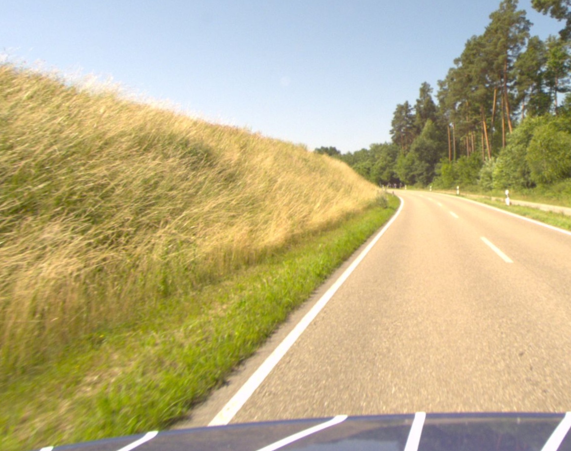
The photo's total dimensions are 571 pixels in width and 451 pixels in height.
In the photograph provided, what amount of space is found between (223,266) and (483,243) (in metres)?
6.70

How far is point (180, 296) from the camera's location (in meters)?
7.00

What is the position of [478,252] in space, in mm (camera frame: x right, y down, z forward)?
(4561, 691, 9901)

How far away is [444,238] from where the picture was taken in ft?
43.0

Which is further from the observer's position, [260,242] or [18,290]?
[260,242]

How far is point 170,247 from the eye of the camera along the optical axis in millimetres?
7945

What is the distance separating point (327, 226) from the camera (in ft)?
51.4

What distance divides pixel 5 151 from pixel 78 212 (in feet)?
5.08

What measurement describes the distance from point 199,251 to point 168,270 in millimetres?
1488

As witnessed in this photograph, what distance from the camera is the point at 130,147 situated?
12.2 m

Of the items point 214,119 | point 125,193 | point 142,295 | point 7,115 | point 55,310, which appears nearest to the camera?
point 55,310

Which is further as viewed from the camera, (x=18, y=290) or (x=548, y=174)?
(x=548, y=174)

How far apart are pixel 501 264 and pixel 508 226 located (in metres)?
7.91

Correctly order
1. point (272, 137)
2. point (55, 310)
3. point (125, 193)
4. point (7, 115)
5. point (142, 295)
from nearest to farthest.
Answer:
1. point (55, 310)
2. point (142, 295)
3. point (7, 115)
4. point (125, 193)
5. point (272, 137)

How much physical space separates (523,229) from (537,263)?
678cm

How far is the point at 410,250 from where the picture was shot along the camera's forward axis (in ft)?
36.0

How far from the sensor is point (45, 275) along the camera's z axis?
6.35 meters

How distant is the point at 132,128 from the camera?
13.3 meters

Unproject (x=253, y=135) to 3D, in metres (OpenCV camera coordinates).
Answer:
(-1.52, -5.36, 28.10)

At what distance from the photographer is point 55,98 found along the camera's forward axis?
12924 mm

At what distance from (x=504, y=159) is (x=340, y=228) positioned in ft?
155

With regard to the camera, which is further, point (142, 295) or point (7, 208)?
point (7, 208)

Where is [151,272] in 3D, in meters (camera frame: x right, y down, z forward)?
(-1.72, 0.64, 7.25)
